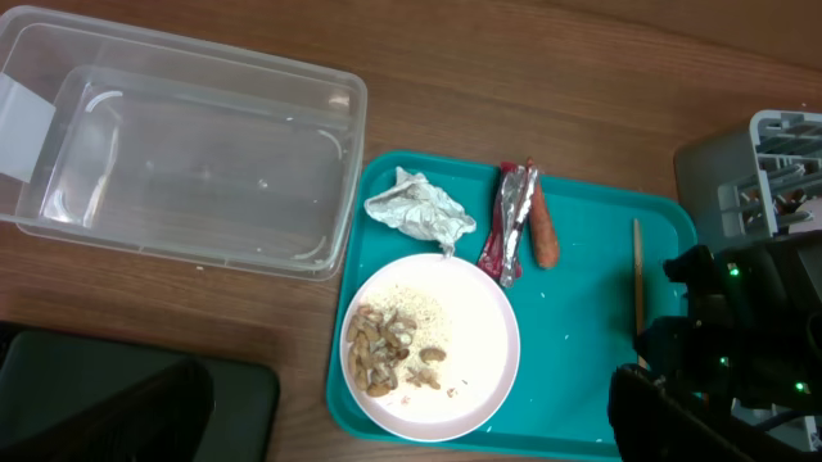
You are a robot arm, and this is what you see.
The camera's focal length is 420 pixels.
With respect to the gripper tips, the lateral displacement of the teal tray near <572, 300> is 18.3 cm to the right.
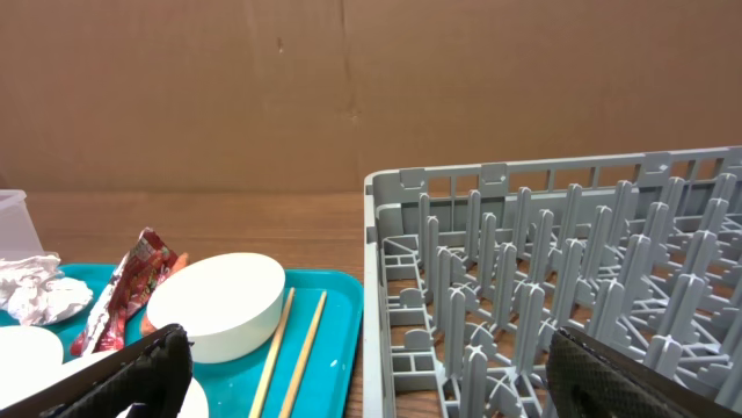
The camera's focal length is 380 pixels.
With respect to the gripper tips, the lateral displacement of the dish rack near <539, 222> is 16.9 cm to the right.
